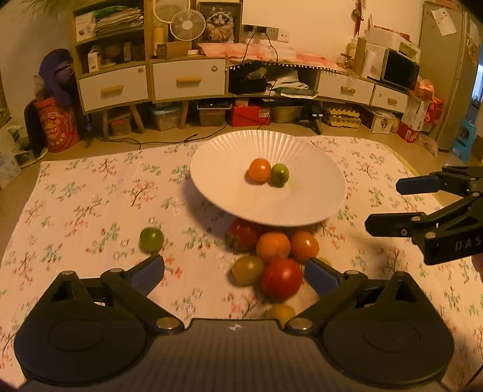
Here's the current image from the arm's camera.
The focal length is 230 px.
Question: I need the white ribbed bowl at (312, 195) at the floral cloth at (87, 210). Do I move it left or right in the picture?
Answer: Left.

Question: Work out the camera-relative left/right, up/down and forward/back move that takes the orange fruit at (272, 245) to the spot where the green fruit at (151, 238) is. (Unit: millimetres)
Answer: Left: 125 mm, then up: 4 mm, then forward: 11 mm.

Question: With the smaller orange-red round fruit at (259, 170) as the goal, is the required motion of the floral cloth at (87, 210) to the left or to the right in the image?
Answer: Right.

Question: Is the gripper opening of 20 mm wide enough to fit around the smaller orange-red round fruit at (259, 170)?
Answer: No.

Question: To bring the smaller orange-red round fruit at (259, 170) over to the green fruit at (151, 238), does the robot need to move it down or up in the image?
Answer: Down.

